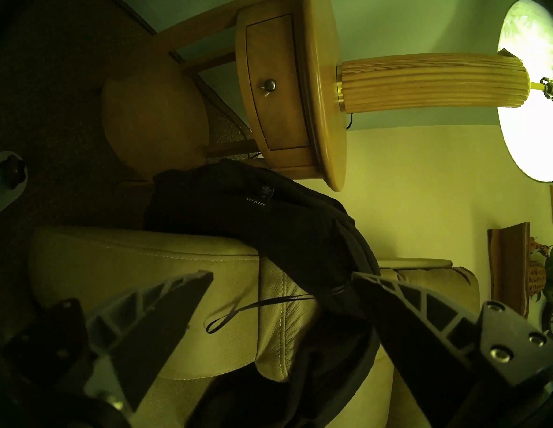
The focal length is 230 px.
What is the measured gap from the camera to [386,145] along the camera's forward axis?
4.060 ft

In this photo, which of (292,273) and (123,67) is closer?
(292,273)

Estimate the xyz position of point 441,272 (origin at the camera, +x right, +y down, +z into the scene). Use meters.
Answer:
(0.540, 0.191, 0.678)

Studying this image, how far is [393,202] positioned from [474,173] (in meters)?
0.465

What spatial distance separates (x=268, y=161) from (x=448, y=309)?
407mm

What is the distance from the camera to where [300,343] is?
240 millimetres

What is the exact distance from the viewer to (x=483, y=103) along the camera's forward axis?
0.401m

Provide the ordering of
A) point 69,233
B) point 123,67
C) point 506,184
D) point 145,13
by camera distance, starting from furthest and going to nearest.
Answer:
point 506,184, point 145,13, point 123,67, point 69,233

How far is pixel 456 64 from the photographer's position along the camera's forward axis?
14.56 inches

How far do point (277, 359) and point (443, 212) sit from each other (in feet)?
3.968

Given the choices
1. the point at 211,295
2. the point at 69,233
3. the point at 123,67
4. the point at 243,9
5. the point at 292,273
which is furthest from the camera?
the point at 123,67

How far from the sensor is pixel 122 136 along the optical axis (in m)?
0.549

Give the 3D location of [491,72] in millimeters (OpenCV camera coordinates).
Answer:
(433, -287, 344)

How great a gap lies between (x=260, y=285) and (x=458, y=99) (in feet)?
1.781

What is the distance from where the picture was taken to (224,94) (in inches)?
43.28

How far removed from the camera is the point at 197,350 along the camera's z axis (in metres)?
0.205

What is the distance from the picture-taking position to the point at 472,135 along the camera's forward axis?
3.528 feet

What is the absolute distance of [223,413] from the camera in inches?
10.96

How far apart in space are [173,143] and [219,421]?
0.690m

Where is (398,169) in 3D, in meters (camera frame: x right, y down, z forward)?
(0.669, -0.245, 1.190)

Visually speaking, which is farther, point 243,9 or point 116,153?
point 116,153

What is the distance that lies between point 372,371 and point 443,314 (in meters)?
0.688

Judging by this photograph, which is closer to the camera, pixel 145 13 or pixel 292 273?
pixel 292 273
